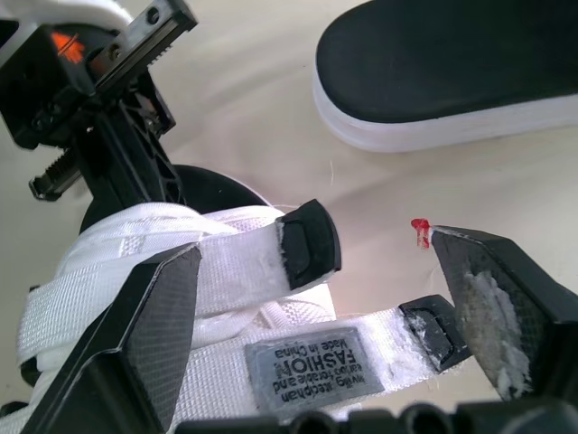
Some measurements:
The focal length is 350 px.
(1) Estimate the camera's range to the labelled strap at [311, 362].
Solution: Around 9.4 cm.
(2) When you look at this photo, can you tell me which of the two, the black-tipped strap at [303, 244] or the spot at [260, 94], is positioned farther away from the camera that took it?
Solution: The spot at [260, 94].
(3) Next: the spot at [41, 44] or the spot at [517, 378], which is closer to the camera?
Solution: The spot at [517, 378].
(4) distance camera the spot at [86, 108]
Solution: Around 12.3 cm.
